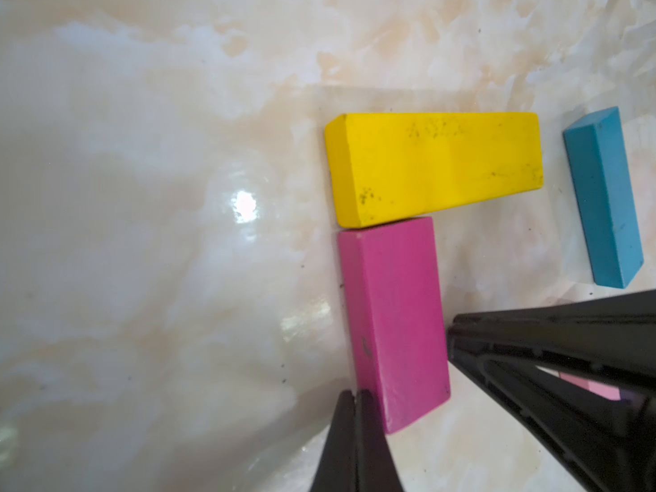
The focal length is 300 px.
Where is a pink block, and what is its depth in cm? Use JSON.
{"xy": [394, 320], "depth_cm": 9.0}
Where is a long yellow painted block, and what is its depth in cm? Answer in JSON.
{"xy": [433, 166], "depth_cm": 9.5}
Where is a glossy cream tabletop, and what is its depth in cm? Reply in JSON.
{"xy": [117, 209], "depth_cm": 6.9}
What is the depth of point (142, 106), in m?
0.071
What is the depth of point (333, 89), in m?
0.094
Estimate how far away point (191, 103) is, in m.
0.076
